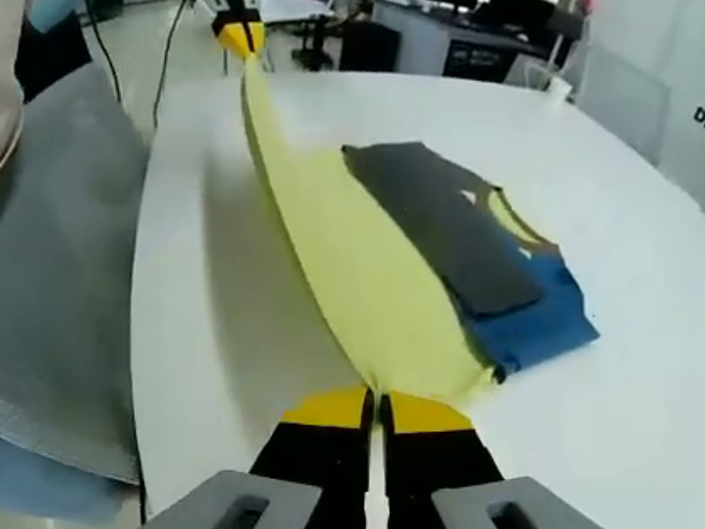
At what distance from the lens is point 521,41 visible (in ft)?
6.490

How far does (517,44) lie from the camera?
1.946 m

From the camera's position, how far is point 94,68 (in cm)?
31.5

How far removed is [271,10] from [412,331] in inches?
31.13

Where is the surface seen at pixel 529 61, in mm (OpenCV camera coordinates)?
(1215, -1375, 1930)

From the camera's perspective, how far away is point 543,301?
1.077 feet

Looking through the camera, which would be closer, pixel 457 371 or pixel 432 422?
pixel 432 422

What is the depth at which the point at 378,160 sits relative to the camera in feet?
1.536

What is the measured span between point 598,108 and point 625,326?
1023mm

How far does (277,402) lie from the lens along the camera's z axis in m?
0.244

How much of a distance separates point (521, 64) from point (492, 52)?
22.2 cm

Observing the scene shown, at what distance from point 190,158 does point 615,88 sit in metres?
1.334

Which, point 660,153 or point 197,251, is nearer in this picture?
point 197,251

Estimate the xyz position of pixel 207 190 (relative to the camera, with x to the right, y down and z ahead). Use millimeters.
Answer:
(-174, -84, 393)

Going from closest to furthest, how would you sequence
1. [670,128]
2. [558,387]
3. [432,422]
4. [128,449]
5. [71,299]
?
[432,422], [128,449], [71,299], [558,387], [670,128]

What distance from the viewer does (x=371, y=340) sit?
29.1cm

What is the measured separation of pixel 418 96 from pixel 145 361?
27.59 inches

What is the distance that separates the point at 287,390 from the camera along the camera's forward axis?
252 millimetres

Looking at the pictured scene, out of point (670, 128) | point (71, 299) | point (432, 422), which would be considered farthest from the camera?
point (670, 128)

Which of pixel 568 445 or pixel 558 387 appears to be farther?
pixel 558 387

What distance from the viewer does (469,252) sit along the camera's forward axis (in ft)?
1.214

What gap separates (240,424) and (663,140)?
5.197 ft

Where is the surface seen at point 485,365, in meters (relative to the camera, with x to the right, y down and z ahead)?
(0.112, 0.088, 0.282)
